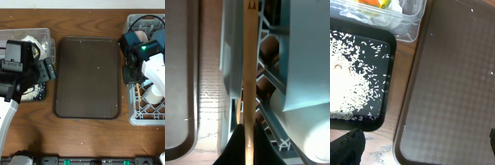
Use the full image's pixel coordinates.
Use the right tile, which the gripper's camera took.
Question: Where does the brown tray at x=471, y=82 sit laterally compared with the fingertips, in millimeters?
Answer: 109 mm to the right

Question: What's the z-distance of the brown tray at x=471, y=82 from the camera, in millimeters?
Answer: 361 mm

